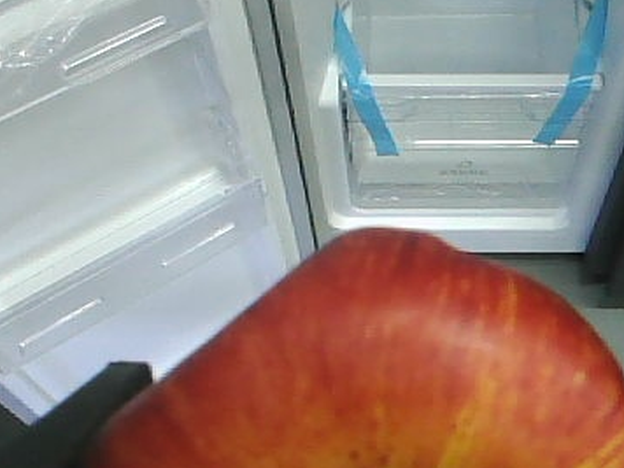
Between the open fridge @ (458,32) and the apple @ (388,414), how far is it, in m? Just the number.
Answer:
1.249
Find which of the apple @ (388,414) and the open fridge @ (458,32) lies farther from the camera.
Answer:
open fridge
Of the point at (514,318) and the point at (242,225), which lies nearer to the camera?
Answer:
point at (514,318)
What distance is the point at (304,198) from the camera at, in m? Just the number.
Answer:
0.964
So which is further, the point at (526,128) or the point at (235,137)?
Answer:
point at (526,128)
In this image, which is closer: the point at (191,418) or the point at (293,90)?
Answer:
point at (191,418)
